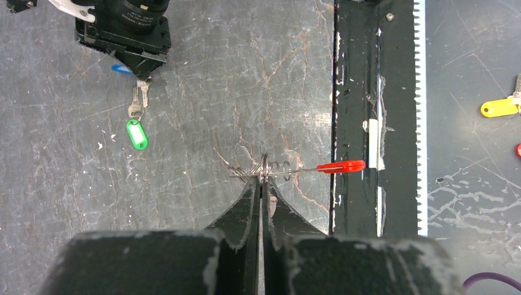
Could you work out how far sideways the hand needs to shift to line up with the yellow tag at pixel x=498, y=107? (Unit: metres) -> 0.324m right
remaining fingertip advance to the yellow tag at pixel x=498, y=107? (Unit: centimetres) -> approximately 18.9cm
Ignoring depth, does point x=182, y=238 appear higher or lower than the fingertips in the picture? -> lower
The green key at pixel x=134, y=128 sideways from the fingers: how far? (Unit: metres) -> 0.193m left
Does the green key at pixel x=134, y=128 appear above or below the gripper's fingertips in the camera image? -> above
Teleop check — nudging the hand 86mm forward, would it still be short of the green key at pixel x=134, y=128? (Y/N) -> Y
